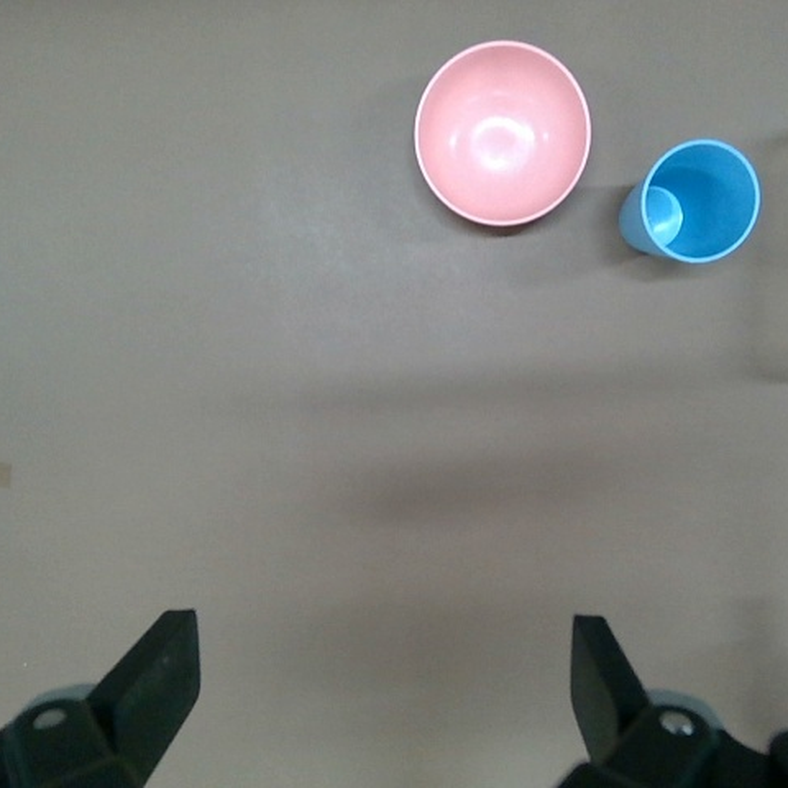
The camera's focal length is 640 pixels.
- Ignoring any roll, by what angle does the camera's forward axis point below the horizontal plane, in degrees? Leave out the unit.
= 81
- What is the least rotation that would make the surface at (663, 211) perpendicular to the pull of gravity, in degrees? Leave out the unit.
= 4
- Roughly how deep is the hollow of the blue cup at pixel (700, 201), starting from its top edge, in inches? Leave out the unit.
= 4.0
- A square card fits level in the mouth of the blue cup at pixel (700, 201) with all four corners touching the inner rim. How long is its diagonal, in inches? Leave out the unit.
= 3.1
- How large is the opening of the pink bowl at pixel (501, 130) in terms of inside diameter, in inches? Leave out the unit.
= 5.0
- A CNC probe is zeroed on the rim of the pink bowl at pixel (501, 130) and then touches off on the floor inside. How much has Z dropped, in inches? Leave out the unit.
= 1.6
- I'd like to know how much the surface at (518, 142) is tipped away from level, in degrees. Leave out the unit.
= 12
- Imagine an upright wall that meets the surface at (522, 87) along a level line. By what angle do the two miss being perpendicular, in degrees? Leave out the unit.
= 45
